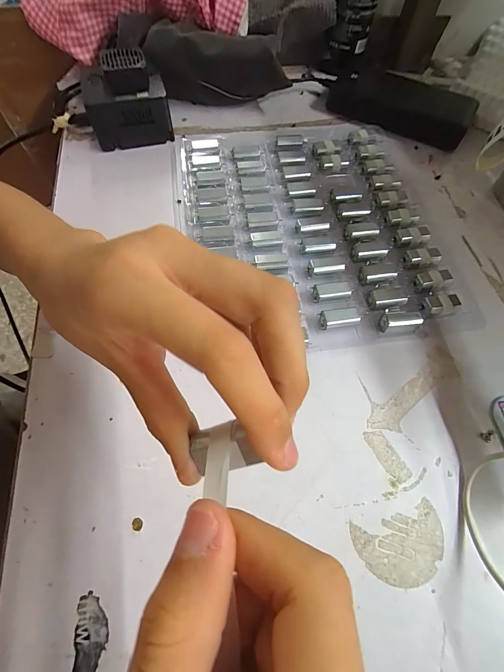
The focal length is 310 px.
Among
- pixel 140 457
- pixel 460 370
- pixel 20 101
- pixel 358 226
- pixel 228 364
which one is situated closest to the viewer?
pixel 228 364

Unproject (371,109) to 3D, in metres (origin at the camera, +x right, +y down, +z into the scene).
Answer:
(0.141, -0.266, 0.362)

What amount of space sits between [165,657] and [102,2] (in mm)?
503

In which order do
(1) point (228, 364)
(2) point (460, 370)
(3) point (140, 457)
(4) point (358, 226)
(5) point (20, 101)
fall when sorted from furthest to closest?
(5) point (20, 101)
(4) point (358, 226)
(2) point (460, 370)
(3) point (140, 457)
(1) point (228, 364)

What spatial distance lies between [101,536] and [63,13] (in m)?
0.486

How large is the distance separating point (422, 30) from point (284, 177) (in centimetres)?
31.2

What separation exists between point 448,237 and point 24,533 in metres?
0.386

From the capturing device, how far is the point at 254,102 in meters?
0.367

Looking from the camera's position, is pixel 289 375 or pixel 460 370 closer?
pixel 289 375

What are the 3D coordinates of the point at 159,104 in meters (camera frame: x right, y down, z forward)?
(-0.089, -0.224, 0.298)

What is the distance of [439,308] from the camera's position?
9.35 inches

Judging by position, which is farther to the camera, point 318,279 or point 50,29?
point 50,29

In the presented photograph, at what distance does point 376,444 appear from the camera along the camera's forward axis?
0.676 ft

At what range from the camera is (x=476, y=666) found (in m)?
0.159

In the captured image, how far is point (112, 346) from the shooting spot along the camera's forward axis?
11.5 centimetres

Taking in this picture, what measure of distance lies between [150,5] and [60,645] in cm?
53.4

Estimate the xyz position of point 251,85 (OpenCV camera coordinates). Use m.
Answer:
(-0.001, -0.275, 0.339)

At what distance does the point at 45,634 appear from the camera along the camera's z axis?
15.9 cm

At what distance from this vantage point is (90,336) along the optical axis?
0.115m

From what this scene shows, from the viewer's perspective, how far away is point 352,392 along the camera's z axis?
8.58 inches

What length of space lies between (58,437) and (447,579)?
0.250 m

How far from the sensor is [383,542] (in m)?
0.182

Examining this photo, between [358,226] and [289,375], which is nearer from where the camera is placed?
[289,375]
